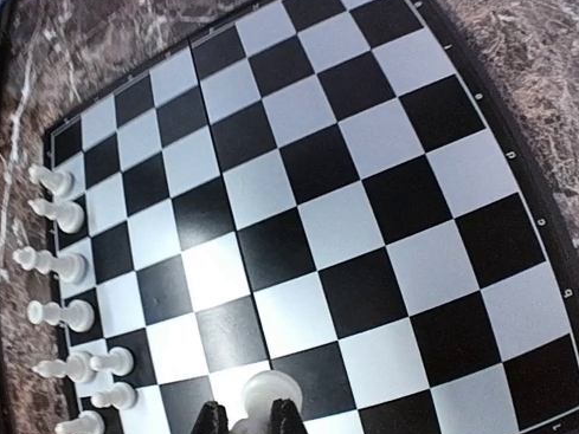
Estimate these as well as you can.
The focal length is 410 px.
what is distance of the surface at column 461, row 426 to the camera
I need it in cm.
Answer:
about 14.2 cm
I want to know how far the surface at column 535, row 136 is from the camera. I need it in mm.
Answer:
about 173 mm
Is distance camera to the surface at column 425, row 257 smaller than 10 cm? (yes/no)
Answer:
no
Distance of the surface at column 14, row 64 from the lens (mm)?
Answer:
about 351 mm
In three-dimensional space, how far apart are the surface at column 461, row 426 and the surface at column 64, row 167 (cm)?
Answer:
about 27.9 cm
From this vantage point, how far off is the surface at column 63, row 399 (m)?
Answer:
about 0.227 m
